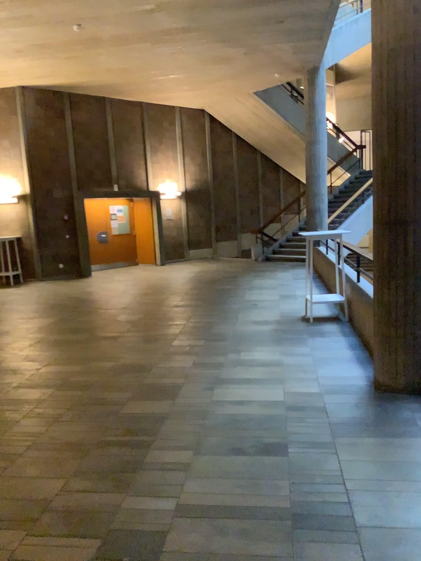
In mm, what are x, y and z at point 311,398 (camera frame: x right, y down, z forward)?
(810, 992, 3732)

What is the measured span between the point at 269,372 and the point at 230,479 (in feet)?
5.87

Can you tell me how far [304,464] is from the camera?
110 inches

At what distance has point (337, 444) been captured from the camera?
3.00 meters

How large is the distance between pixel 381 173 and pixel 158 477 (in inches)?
108

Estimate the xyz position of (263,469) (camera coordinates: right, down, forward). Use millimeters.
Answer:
(316, 1149, 2766)

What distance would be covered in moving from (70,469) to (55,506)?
36cm

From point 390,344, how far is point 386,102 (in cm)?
186

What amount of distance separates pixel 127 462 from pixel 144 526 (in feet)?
2.05

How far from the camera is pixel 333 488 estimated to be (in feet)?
8.36

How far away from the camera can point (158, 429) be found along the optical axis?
3.35m

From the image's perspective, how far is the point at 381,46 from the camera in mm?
3529

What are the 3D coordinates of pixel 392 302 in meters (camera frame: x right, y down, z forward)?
(1.43, 0.22, 3.68)

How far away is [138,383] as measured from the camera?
4.27m

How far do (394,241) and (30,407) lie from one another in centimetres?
321

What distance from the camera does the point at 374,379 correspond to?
3.90m

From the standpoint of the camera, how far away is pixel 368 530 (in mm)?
2223

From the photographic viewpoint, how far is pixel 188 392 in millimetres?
4016
